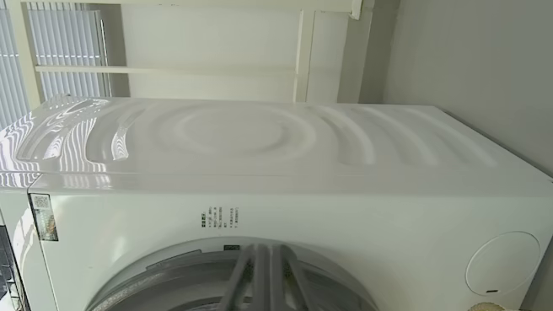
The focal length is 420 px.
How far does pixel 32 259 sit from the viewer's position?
0.488 m

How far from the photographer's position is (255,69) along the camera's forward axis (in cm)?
130.6

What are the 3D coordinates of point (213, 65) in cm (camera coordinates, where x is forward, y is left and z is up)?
(128.9, 19.6, 27.7)

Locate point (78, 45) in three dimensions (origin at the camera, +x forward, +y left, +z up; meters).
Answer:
(1.230, 0.594, 0.331)

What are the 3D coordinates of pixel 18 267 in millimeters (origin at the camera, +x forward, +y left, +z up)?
(490, 325, -140)

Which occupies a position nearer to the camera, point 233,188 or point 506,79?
point 233,188

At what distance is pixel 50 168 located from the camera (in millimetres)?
497

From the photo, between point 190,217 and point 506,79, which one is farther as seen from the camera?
point 506,79

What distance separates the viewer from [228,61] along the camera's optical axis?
1289 mm

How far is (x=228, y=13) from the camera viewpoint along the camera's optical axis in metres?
1.235

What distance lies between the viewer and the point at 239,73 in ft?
4.289

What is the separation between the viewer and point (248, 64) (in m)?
1.295

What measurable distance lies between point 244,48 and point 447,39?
589 millimetres

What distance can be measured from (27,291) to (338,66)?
3.616 ft

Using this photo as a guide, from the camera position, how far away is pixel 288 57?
1.298 meters

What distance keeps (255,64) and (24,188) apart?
92.8 centimetres

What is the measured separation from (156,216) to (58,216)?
0.379 ft

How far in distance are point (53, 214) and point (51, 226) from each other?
1.8 centimetres

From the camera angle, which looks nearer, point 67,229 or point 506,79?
point 67,229

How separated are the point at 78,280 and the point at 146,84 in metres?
0.888

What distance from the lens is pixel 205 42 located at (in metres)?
1.260
